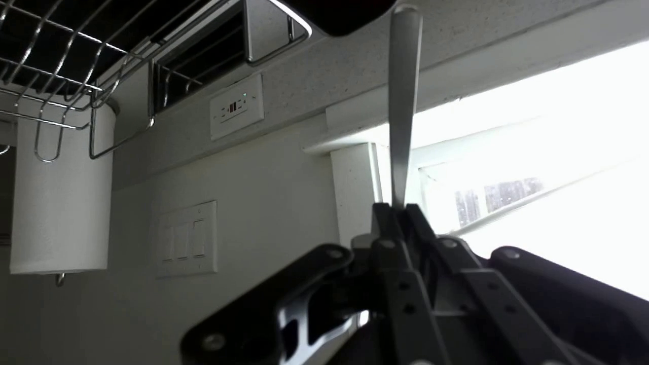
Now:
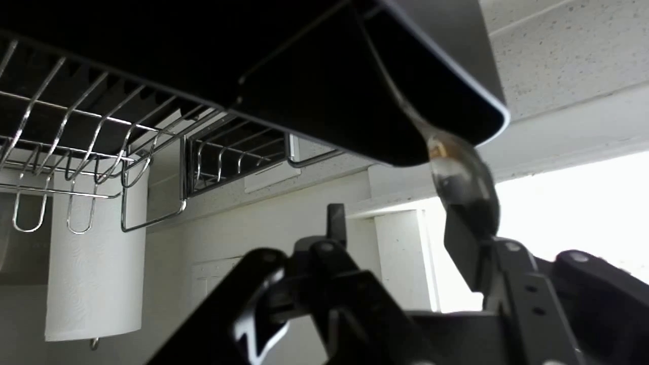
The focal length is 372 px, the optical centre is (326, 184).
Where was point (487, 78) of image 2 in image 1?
out of view
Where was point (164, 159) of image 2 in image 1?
[130, 111]
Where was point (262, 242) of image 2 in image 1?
[228, 186]
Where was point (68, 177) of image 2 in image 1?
[36, 105]
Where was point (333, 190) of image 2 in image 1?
[294, 132]
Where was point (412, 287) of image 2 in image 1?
[362, 211]
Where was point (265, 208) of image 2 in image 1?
[231, 154]
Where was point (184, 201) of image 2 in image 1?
[152, 118]
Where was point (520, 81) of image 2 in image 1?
[456, 23]
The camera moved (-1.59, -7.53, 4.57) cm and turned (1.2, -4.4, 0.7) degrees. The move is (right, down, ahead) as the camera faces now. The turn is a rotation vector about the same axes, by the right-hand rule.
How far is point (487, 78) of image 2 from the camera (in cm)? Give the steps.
In image 1: out of view, so can't triangulate
Depth by eye ≈ 11.9 cm
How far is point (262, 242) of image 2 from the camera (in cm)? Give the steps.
In image 1: (228, 186)
Lens distortion: small
Corrected for the turn = (228, 186) rotated by (-1.2, 4.4, -0.7) degrees = (258, 195)
Disparity in y = 195 - 242 = -47 px
Pixels from centre = 195 - 184 = 11 px
Depth = (focal length × move down - pixels from centre × move ahead) / disparity = (372 × (-7.53) - 11 × 4.57) / (-47) = (-2801.16 - 50.27) / (-47) = -2851.43 / (-47) = 60.7 cm
